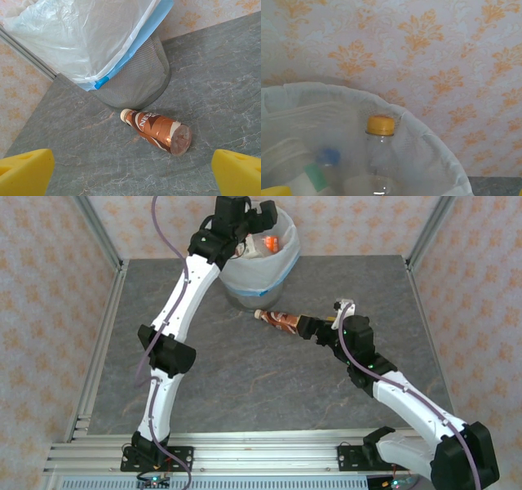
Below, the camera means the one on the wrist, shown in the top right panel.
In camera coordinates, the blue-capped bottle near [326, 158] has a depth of 12 inches.
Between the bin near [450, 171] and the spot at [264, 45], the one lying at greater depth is the spot at [264, 45].
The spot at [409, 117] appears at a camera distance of 10 inches.
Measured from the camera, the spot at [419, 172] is 10 inches away.
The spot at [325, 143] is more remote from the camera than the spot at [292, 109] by 2 inches.
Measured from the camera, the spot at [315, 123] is 10 inches away.
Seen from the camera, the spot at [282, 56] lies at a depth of 11 inches.
